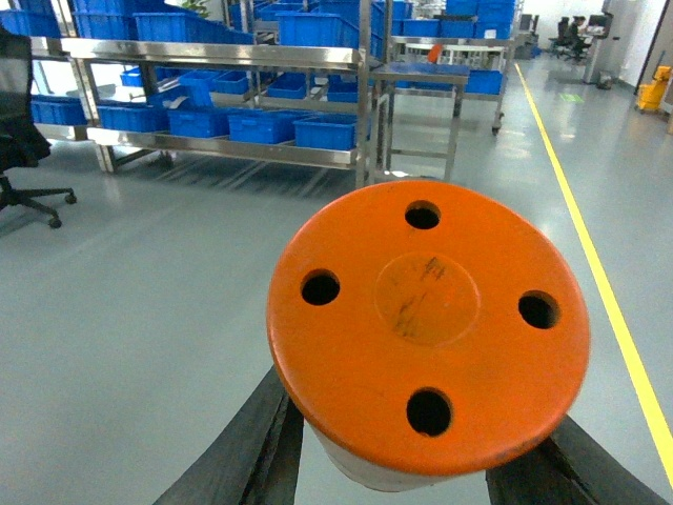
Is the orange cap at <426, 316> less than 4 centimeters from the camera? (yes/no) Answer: No.
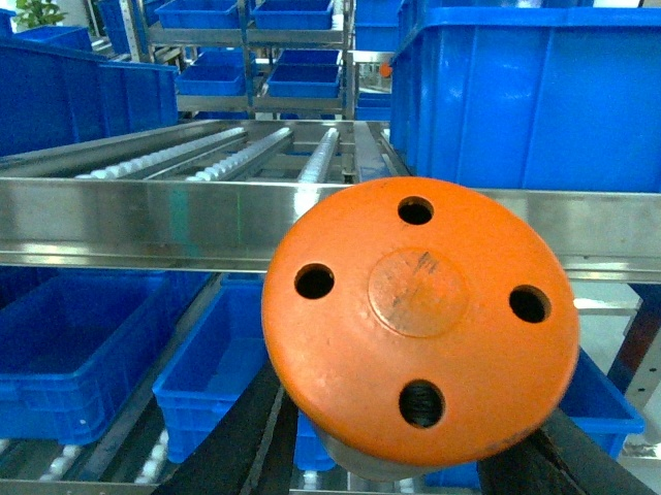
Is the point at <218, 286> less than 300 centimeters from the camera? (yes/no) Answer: Yes.
